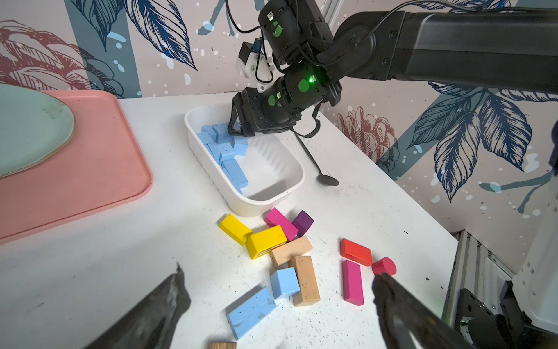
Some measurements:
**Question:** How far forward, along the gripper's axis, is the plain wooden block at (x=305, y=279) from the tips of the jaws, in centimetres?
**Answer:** 12.9 cm.

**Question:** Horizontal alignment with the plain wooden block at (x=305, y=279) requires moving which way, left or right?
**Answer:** Right.

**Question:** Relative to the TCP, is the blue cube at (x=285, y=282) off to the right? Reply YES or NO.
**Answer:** YES.

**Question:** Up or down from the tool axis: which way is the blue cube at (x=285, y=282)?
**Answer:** Down.

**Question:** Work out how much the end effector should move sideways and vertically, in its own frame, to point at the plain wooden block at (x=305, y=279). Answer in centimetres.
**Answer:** Right by 4.0 cm; down by 17.7 cm.

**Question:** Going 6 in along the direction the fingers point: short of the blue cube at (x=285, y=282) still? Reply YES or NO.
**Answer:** NO.

